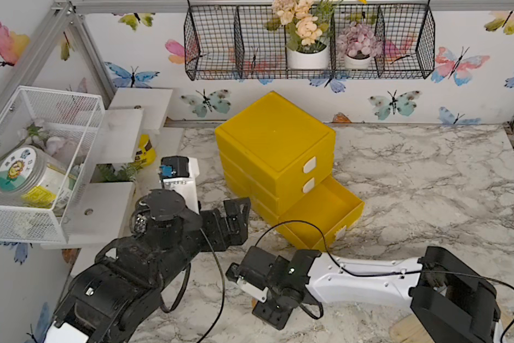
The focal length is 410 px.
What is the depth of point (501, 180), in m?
1.109
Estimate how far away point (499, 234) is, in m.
1.012
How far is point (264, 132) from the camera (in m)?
0.916
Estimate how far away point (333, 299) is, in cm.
62.0
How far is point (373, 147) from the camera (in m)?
1.183
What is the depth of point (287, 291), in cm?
64.4
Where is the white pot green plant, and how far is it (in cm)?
(103, 173), 96.6 cm
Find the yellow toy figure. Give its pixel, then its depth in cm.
(145, 152), 107.8 cm
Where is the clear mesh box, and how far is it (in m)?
(56, 135), 0.762 m
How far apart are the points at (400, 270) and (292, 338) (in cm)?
40.6
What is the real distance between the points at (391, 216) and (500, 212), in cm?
27.7
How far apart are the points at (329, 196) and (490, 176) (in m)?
0.445
